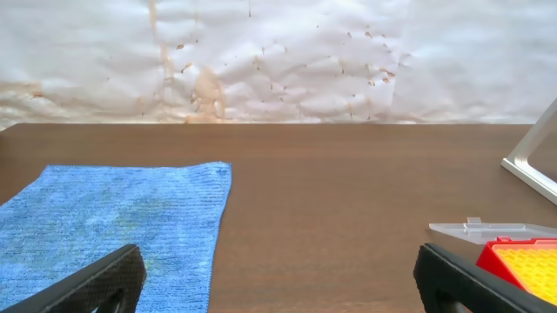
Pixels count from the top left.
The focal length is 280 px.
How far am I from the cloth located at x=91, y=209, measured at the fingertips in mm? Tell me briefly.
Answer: Around 361 millimetres, I'd say.
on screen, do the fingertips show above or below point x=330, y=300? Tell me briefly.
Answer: The fingertips appear above point x=330, y=300 in the image.
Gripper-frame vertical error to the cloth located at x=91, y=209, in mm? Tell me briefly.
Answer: Move the gripper 150 millimetres down.
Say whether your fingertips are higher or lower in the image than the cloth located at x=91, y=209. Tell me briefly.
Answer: In the image, the fingertips appear lower than the cloth located at x=91, y=209.
